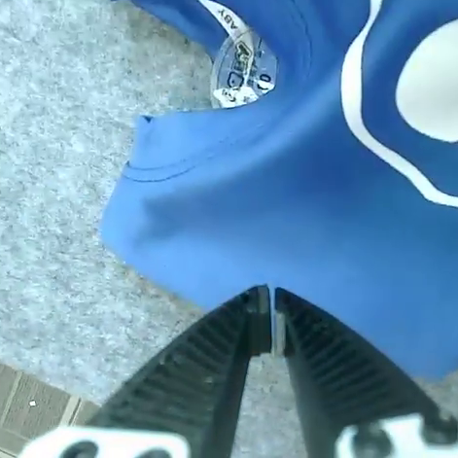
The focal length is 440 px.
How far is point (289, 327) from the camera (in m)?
0.117
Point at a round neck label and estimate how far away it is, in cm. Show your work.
Location: (243, 78)
Edges: (213, 68), (276, 68)
Size in pixels = 276 - 213 = 63 px
Actual size ~ 2.4 cm
Depth = focal length * actual size / size in pixels = 440 * 2.4 / 63 = 16.8 cm
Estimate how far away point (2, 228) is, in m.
0.209
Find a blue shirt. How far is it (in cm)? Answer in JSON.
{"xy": [414, 181], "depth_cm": 14.3}
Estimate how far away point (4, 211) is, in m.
0.206
